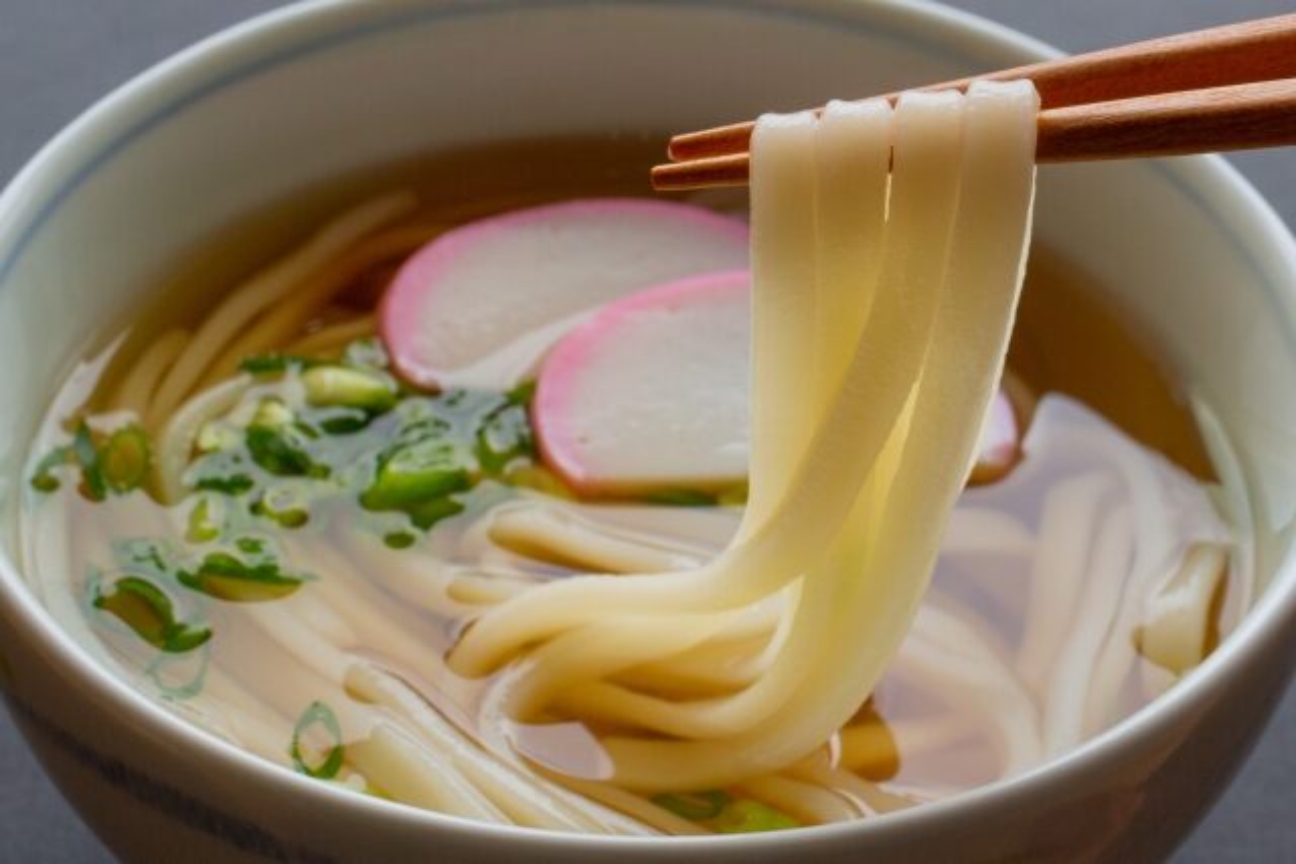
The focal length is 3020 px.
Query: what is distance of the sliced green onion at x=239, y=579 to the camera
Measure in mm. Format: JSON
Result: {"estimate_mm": 364}
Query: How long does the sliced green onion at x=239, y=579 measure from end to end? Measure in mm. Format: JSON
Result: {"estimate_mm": 15}
